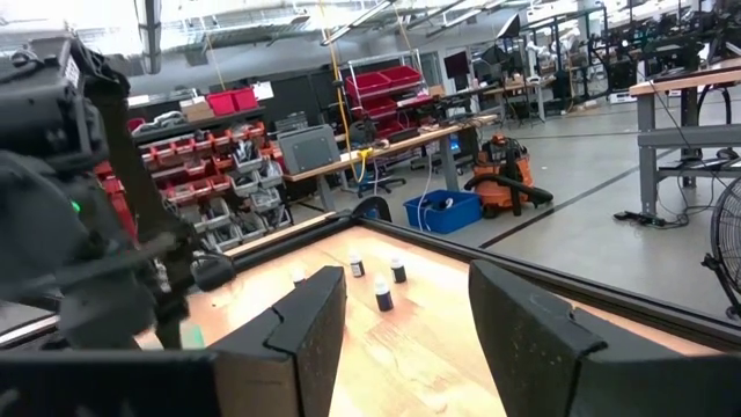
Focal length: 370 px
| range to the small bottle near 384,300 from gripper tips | 37.2 centimeters |
